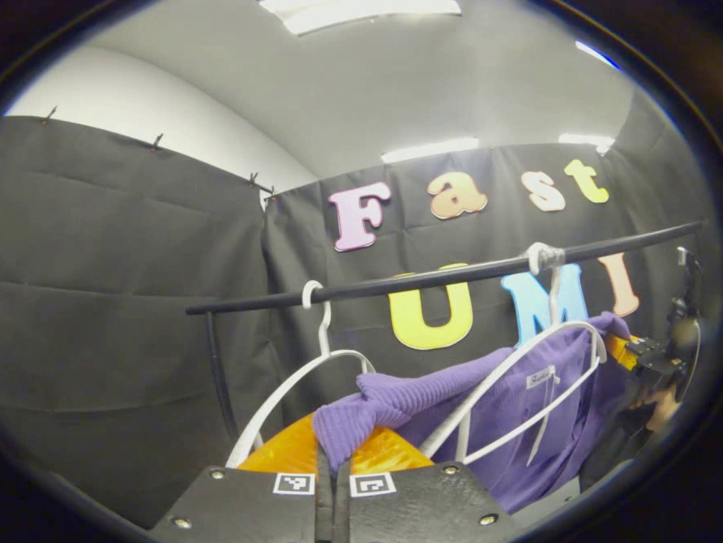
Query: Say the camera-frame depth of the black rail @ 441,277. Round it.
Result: 27 cm
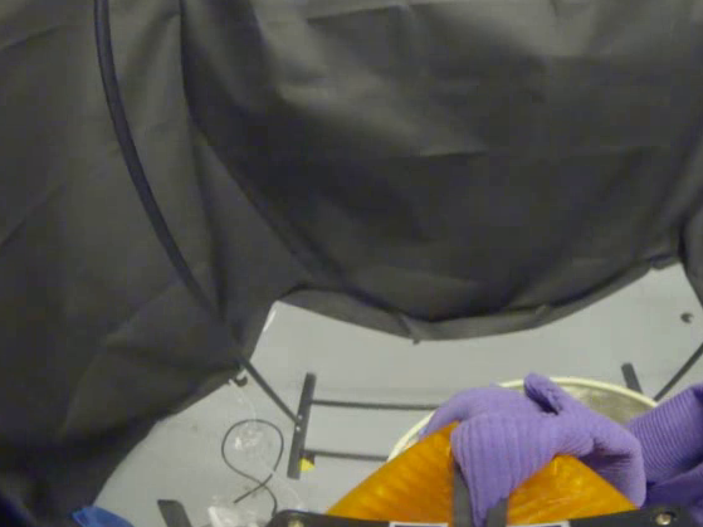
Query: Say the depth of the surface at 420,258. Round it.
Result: 105 cm
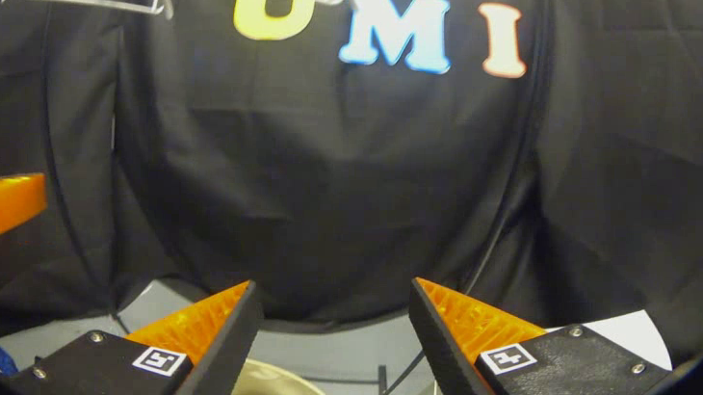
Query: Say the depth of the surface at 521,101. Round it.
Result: 86 cm
